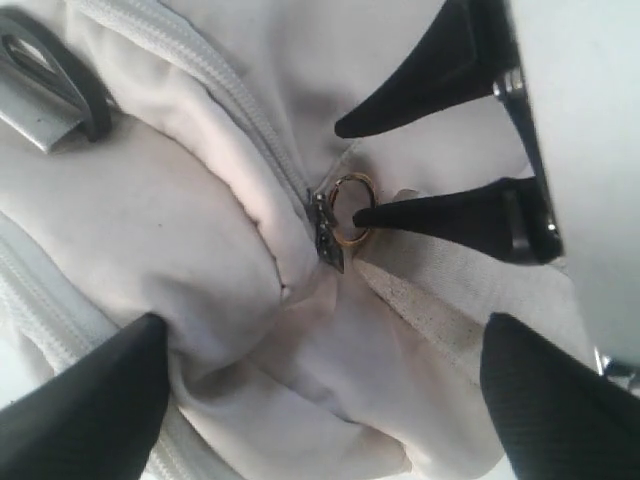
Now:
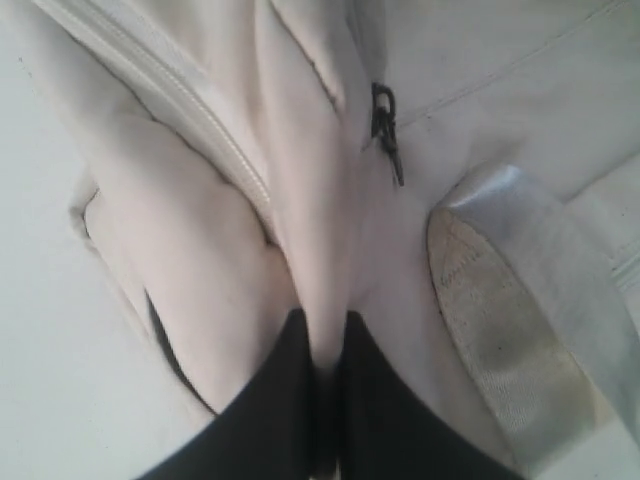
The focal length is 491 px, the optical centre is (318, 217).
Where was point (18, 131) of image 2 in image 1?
out of view
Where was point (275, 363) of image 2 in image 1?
on the gripper
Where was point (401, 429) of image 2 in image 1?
on the gripper
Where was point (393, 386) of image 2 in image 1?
on the gripper
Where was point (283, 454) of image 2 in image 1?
on the gripper
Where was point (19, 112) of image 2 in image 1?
out of view
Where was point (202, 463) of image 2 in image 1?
on the gripper
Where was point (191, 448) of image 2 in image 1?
on the gripper
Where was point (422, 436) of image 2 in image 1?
on the gripper
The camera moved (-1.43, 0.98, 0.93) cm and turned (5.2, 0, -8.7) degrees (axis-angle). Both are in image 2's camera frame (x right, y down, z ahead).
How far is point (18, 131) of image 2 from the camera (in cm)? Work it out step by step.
Same point in image 1: out of view, so can't triangulate
Depth: about 34.0 cm
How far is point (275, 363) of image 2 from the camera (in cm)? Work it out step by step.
Same point in image 1: it moves with the camera, so can't triangulate
Depth: about 9.2 cm
